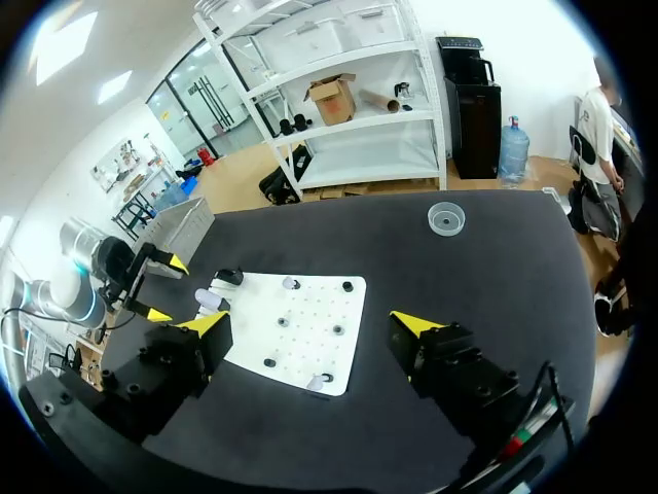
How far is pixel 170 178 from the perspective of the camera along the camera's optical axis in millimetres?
3785

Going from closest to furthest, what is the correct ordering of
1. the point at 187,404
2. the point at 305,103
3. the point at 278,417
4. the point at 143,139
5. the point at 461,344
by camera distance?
1. the point at 461,344
2. the point at 278,417
3. the point at 187,404
4. the point at 305,103
5. the point at 143,139

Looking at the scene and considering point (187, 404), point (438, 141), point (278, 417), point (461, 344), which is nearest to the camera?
point (461, 344)

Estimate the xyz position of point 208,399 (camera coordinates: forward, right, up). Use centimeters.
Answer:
(24.0, -16.9, -24.9)

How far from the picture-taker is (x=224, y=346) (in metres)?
0.09

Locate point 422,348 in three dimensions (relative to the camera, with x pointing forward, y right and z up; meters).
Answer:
(0.069, 0.041, -0.042)

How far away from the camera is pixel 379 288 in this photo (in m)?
0.28

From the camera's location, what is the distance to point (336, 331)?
0.813 ft

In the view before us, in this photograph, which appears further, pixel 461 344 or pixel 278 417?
pixel 278 417

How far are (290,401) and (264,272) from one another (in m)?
0.22

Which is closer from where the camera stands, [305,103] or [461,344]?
[461,344]

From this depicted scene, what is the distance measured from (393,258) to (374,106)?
1.29 meters

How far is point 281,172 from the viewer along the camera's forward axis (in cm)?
191.1

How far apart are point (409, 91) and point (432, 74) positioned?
0.39 meters

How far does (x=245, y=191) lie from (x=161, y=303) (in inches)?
82.19

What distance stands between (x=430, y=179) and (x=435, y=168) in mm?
179

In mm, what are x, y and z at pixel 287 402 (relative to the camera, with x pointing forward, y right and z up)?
(213, -36, -202)

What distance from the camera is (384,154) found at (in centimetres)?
155.5

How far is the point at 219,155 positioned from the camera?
3.94m

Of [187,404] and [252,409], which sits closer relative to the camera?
[252,409]

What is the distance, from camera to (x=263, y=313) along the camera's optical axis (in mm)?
309

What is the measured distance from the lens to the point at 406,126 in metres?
1.50

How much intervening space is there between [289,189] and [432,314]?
1718mm
